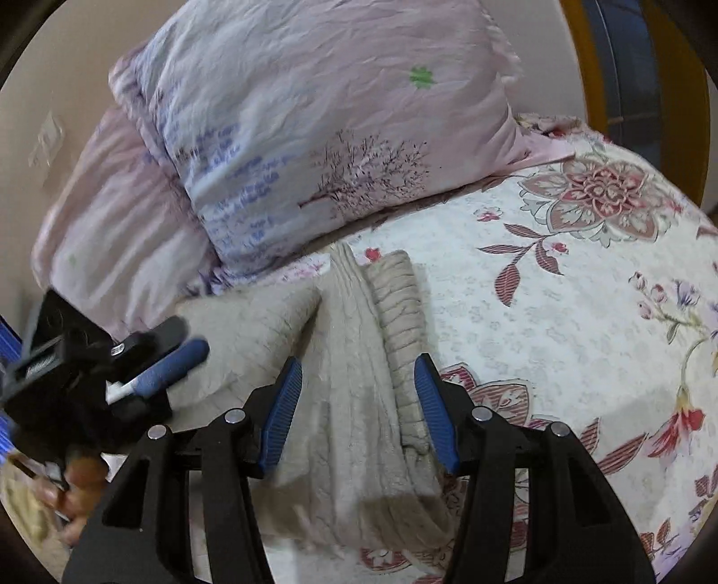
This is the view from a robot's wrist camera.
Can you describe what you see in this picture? A beige ribbed cloth lies folded on a bed with a floral bedspread, with patterned pillows behind it and black gripper fingers with blue pads in front.
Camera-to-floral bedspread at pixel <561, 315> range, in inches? 5.7
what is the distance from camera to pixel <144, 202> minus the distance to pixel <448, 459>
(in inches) 7.8
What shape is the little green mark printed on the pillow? Like a small flower or clover
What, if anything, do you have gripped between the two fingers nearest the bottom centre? Nothing gripped; the fingers are open around beige cloth
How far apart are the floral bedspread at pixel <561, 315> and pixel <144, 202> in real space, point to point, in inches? 17.6
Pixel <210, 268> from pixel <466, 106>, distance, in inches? 14.4
